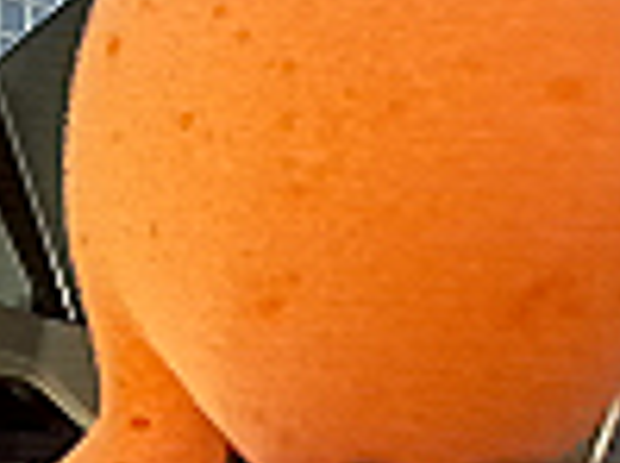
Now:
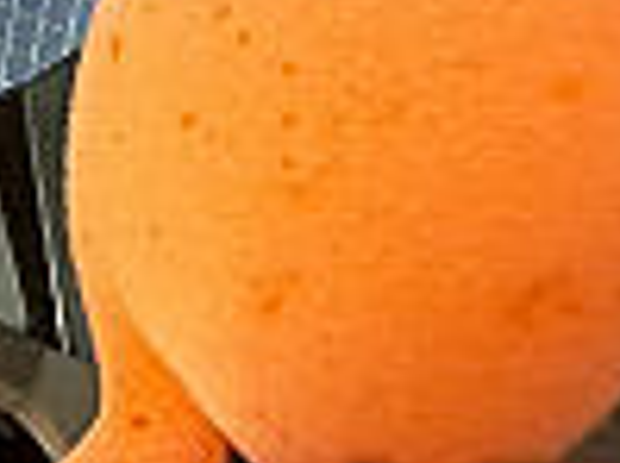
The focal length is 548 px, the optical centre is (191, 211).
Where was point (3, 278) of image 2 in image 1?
[3, 256]
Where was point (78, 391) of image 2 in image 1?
[81, 350]
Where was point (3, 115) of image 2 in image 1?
out of view
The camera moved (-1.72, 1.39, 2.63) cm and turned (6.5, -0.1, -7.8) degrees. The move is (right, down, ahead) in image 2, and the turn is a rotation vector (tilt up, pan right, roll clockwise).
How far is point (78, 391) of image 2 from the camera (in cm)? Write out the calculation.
Match in image 1: (81, 350)
Lens distortion: small
Without the rotation = (81, 350) rotated by (-6.5, 0.1, 7.8) degrees = (55, 401)
Parallax in x = 55 − 78 = -23 px
Pixels from centre = 55 − 191 = -136 px
Depth = (focal length × move right − pixels from centre × move ahead) / parallax = (548 × (-1.72) − (-136) × 2.63) / (-23) = (-942.56 − (-357.68)) / (-23) = -584.88 / (-23) = 25.4 cm
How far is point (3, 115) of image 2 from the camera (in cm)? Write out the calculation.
Match in image 1: out of view, so can't triangulate
Estimated depth ≈ 45.4 cm
